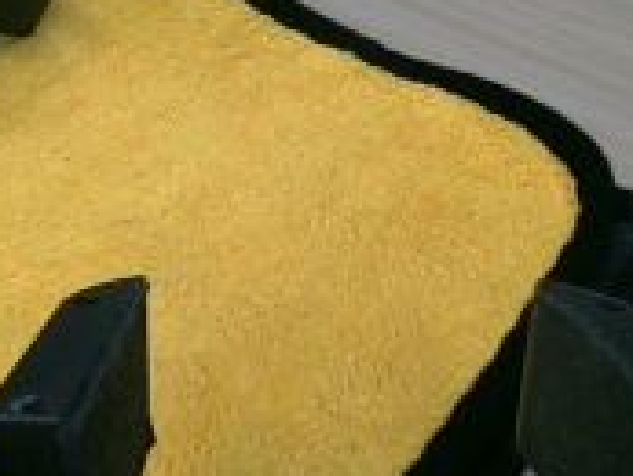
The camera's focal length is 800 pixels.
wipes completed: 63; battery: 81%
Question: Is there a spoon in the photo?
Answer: No, there isn't.

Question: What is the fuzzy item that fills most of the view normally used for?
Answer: Wiping or drying things.

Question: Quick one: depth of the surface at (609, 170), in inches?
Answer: Depth: 7.9 in.

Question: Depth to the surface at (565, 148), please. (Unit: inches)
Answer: Roughly 8.0 in from the viewpoint.

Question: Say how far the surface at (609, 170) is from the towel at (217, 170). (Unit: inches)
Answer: I get 3.8 in.

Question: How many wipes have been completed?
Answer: 63 wipes have been completed.

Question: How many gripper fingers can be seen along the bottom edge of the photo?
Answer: There are two gripper fingers along the bottom edge.

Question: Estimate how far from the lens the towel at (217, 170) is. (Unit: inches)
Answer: Its depth is about 8.2 in.

